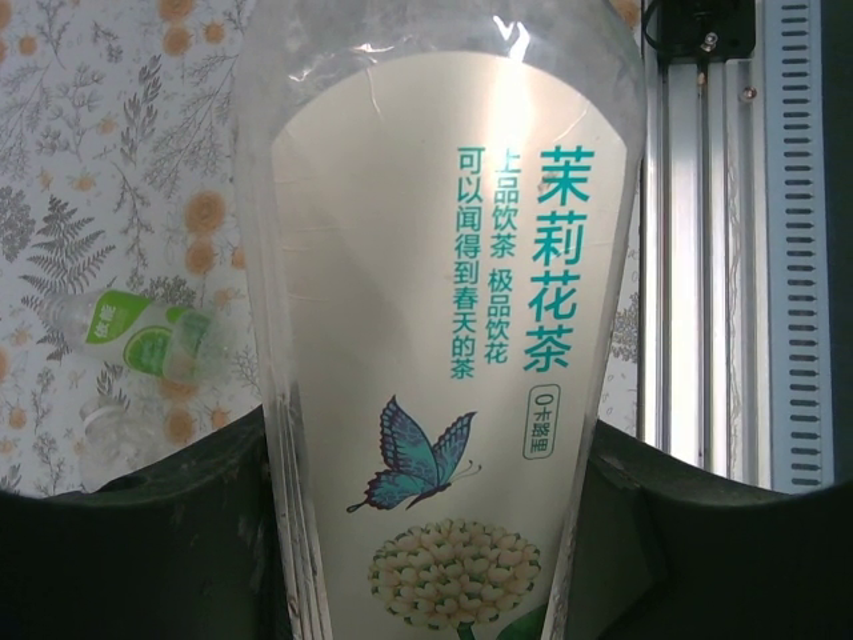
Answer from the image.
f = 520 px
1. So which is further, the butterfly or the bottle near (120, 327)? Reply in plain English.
Probably the bottle.
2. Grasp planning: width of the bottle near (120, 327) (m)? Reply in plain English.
Roughly 0.055m.
